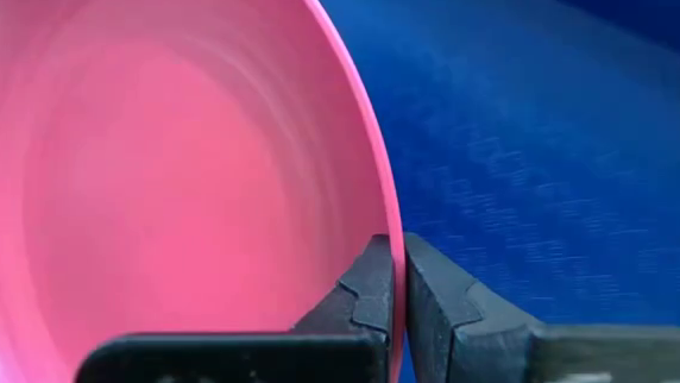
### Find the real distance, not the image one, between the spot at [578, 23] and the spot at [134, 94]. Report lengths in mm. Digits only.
181

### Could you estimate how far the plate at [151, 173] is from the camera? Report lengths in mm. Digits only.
143

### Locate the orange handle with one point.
No orange handle in this image

